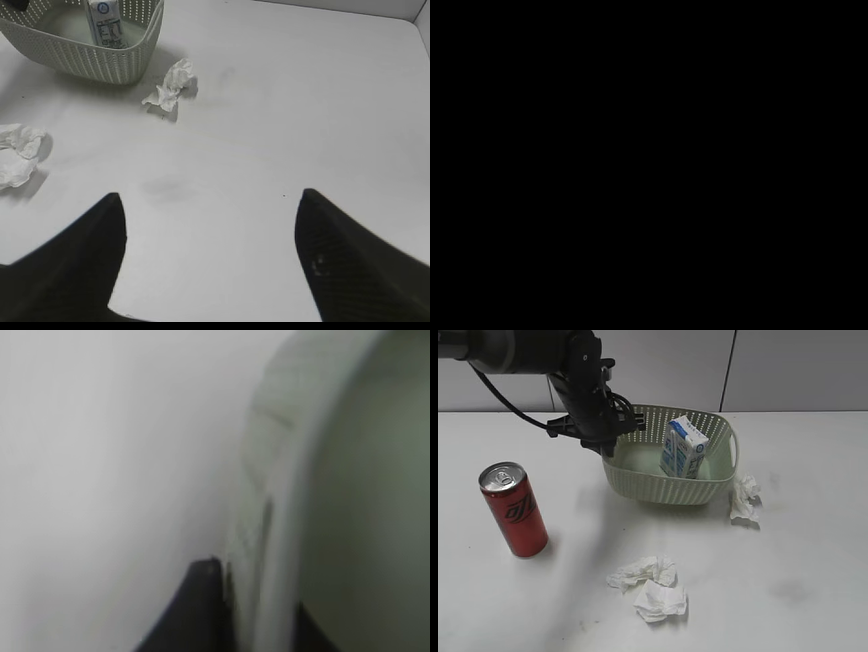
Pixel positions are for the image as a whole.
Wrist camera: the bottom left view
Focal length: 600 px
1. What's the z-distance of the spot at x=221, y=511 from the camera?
Around 18.3 centimetres.
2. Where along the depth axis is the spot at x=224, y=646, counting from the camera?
10.5 centimetres from the camera.
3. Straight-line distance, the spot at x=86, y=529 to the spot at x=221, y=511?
The distance is about 4.0 centimetres.
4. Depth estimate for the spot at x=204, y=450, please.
It's roughly 18.1 centimetres from the lens.
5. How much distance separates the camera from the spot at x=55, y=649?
It's roughly 18.1 centimetres from the lens.
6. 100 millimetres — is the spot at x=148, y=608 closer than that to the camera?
no
